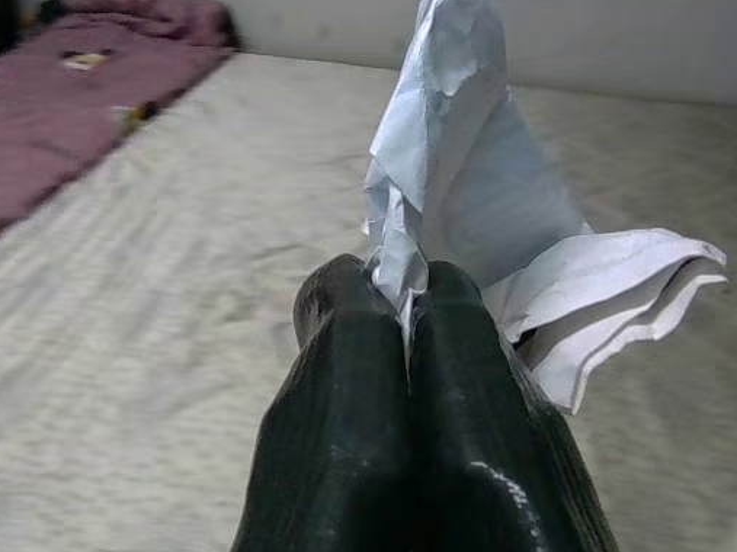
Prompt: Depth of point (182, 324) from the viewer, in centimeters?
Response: 64.8 centimeters from the camera.

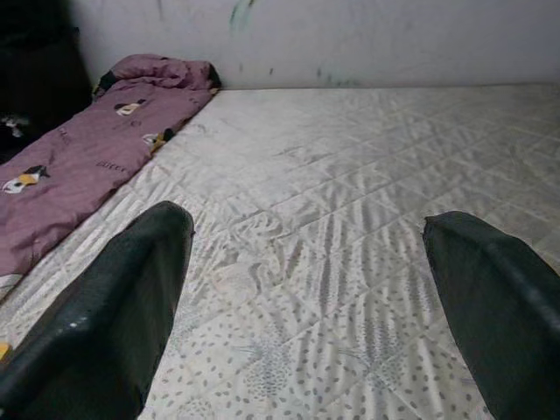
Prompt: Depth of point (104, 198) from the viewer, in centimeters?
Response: 82.8 centimeters from the camera.

